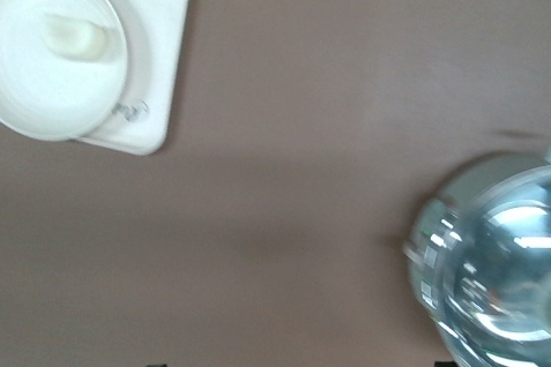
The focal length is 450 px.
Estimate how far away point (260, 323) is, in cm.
58.5
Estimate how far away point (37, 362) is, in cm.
61.5
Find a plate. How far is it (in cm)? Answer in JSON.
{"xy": [12, 68], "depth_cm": 53.3}
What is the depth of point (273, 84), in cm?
52.7
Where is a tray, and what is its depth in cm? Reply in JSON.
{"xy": [157, 114], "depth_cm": 53.6}
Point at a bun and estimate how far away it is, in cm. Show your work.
Position in the image: (74, 37)
Edges: (72, 60), (79, 18)
Span in the image = √((79 - 72)² + (60 - 18)²) = 43 px
Physical span ≈ 4.9 cm
Distance from the camera = focal length · physical span / span in the image = 450 · 4.9 / 43 = 51.3 cm
